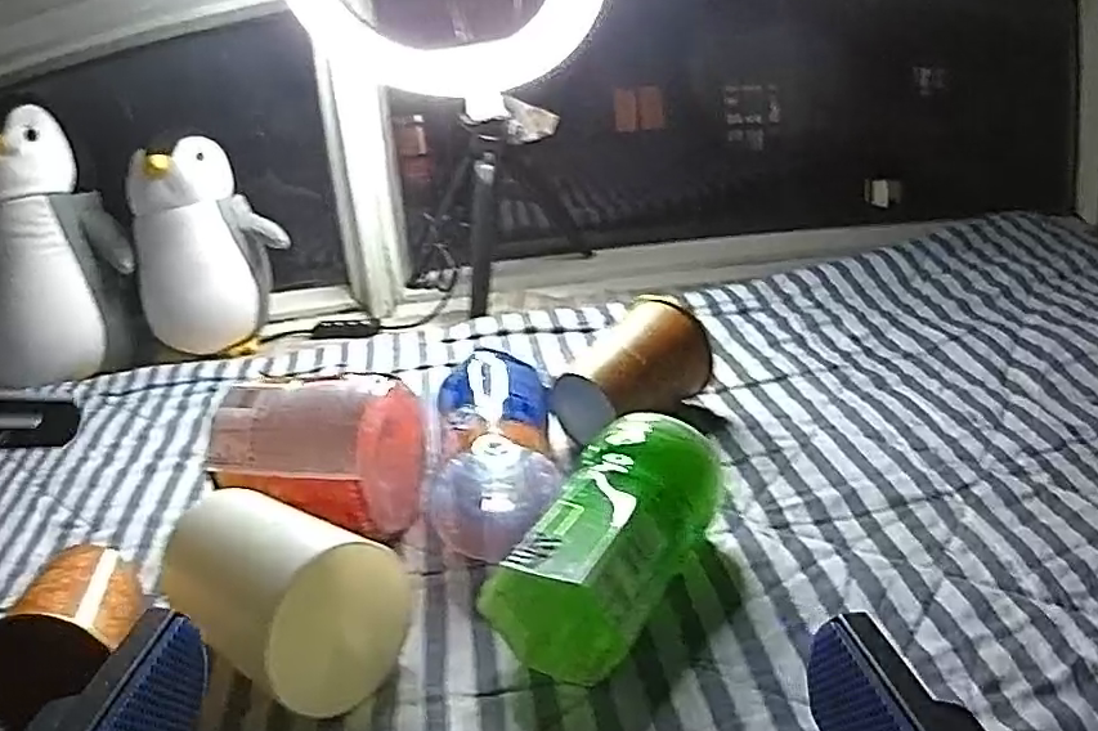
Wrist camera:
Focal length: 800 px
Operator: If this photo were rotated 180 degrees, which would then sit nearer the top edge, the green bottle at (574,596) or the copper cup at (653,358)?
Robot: the green bottle
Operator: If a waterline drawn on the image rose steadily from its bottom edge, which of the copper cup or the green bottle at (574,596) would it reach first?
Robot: the green bottle
